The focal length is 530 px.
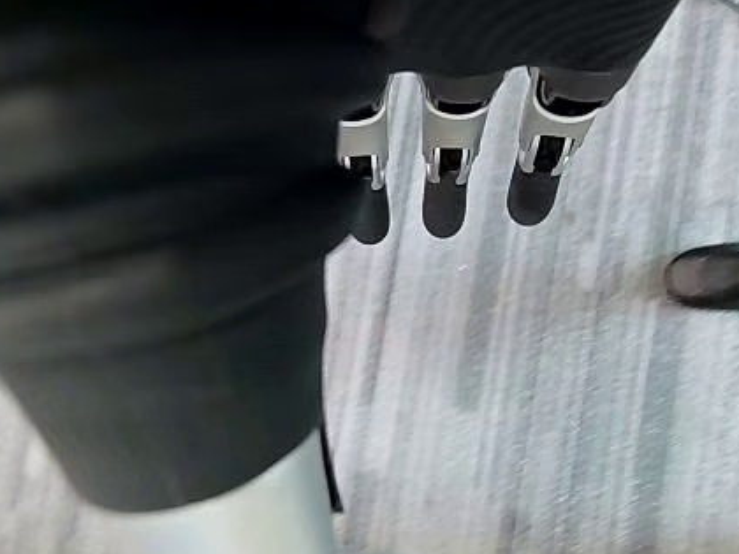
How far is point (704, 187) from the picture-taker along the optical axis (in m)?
0.512

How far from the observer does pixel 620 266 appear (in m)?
0.537

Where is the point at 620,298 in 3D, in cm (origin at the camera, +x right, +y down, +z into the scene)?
(25.7, 2.2, 53.5)

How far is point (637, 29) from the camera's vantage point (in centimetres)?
8.2

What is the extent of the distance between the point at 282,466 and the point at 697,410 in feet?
1.810

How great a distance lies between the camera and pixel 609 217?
543 millimetres

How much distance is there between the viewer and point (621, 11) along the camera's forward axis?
7.4 cm

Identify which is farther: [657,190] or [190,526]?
[657,190]

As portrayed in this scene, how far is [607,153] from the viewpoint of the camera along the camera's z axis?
0.548 m

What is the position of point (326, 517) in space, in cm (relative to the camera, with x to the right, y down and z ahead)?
(-0.6, 3.7, 8.2)

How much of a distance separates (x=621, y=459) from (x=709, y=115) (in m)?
0.355

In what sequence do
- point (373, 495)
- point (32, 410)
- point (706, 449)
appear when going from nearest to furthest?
point (32, 410), point (706, 449), point (373, 495)

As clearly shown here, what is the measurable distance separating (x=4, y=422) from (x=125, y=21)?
102.8cm

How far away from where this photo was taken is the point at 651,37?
91 millimetres

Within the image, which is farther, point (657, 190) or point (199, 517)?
point (657, 190)

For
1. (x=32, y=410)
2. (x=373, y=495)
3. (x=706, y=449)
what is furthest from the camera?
(x=373, y=495)

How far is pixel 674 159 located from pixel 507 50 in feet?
1.760

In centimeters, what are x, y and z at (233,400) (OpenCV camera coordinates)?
(-1.6, 1.4, 6.4)

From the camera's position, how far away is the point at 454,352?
0.597 meters

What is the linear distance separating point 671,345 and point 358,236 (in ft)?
1.549

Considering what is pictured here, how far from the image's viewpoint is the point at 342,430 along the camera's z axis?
0.649 metres

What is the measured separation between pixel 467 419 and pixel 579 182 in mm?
285

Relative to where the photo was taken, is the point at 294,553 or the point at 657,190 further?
the point at 657,190
